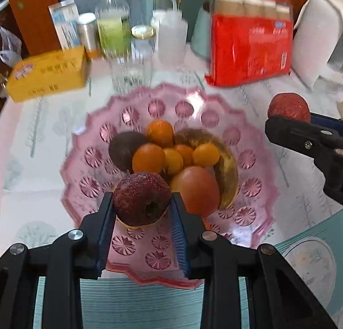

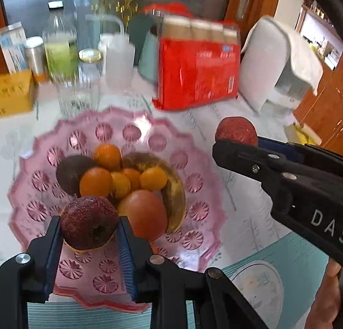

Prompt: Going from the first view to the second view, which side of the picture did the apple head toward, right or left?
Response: left

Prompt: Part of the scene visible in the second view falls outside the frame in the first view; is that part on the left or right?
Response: right

